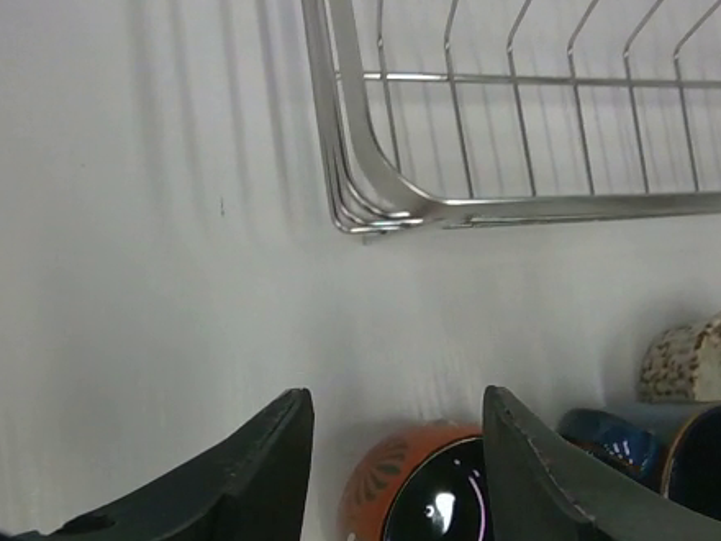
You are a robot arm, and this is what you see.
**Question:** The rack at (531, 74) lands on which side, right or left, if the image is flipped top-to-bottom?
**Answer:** Right

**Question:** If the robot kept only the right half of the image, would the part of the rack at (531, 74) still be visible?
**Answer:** Yes

